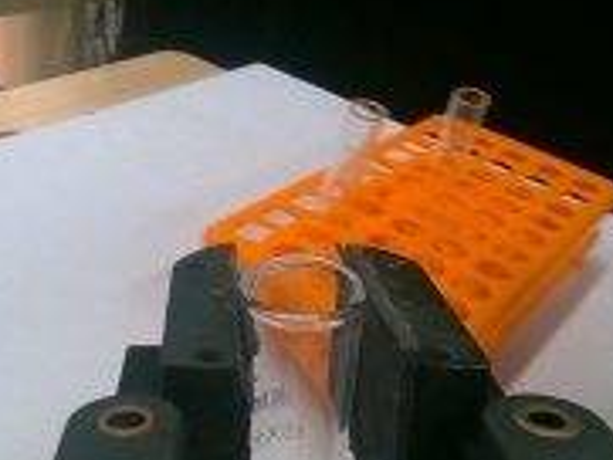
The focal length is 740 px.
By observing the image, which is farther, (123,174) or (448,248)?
(123,174)

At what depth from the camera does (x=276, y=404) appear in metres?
0.089

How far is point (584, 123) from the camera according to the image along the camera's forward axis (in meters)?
1.092

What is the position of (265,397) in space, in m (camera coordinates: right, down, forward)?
(-0.005, 0.020, 0.088)

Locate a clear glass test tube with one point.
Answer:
(289, 414)

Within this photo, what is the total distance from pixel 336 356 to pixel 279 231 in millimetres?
251

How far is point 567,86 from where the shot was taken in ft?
3.586

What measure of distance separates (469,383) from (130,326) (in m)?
0.276

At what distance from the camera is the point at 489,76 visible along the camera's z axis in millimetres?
1169

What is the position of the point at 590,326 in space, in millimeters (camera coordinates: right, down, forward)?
(152, 53, 415)

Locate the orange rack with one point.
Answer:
(465,211)

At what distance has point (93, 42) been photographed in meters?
1.909

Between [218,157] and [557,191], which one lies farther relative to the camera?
[218,157]

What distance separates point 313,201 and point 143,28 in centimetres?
124.2

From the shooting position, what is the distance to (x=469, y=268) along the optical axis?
345 millimetres

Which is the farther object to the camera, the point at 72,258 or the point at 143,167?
the point at 143,167

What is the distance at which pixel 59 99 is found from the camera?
57.6 centimetres

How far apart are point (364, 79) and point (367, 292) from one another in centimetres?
127.2

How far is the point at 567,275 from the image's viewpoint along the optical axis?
0.455 metres
